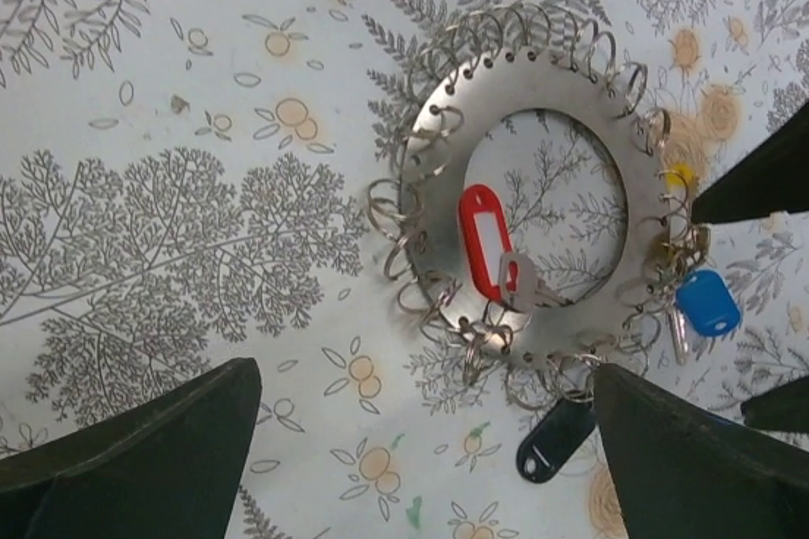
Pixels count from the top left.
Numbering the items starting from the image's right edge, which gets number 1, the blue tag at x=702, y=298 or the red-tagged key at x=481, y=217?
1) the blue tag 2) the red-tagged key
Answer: 1) the blue tag
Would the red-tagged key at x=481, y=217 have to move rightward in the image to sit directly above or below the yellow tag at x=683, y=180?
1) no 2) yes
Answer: 2) yes
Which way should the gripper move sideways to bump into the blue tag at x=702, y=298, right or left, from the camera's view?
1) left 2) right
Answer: 2) right
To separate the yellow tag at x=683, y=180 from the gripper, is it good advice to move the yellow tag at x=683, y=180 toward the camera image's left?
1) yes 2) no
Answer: 2) no
